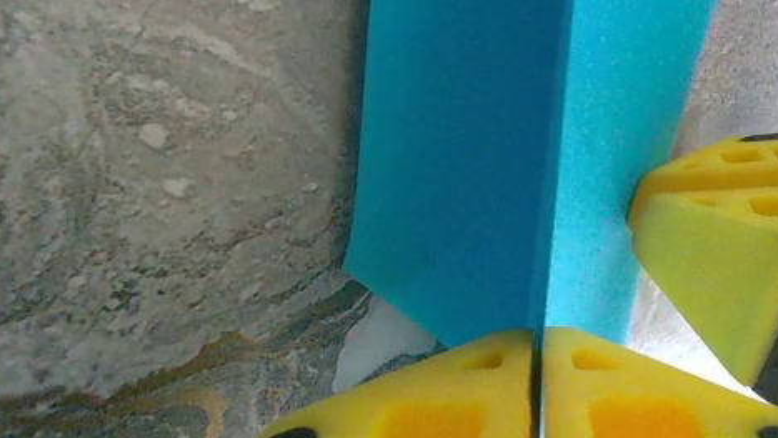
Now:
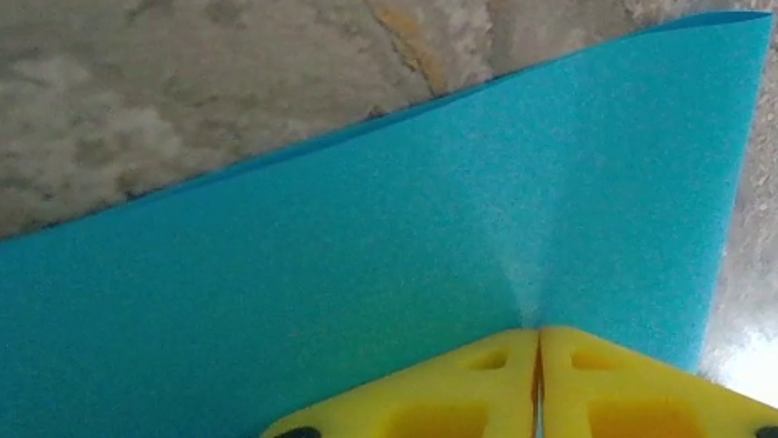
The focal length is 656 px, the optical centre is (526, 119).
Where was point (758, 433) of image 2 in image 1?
on the gripper
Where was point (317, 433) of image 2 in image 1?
on the gripper
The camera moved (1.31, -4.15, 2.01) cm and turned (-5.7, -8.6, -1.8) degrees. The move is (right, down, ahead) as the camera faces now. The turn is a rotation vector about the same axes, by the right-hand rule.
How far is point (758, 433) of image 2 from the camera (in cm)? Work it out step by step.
Match in image 1: it moves with the camera, so can't triangulate
Depth by eye: about 6.2 cm
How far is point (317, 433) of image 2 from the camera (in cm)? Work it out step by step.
Match in image 1: it moves with the camera, so can't triangulate
Depth by eye: about 6.3 cm
